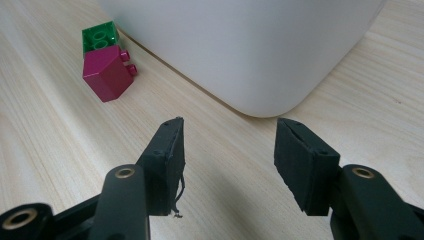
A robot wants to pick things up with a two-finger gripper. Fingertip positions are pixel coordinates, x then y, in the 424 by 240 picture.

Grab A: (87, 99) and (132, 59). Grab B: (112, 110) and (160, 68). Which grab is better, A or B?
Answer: A

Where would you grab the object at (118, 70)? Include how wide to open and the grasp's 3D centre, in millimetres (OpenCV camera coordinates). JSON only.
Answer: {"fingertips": [[82, 98], [147, 63]], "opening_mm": 64, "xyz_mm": [-85, -35, 193]}

